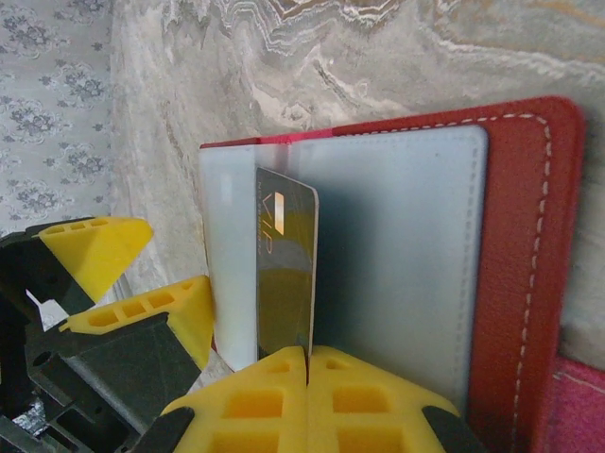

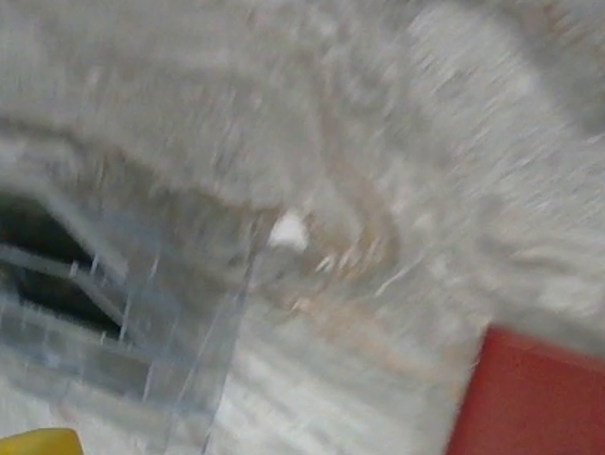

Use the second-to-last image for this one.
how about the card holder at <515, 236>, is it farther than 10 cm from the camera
no

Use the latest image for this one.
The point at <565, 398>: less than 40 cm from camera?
yes

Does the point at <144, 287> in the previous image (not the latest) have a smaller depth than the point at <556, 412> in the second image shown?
no

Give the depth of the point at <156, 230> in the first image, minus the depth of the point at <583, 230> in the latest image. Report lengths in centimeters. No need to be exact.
8

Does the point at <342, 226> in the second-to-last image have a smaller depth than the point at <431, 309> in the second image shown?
yes

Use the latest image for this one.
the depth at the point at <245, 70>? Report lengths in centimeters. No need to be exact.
32

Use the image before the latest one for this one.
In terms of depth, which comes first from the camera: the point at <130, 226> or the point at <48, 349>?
point at <48, 349>

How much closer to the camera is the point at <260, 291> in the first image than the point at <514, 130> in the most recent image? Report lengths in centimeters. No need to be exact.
12

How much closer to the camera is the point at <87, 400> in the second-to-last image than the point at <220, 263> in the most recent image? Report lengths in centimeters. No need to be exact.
17

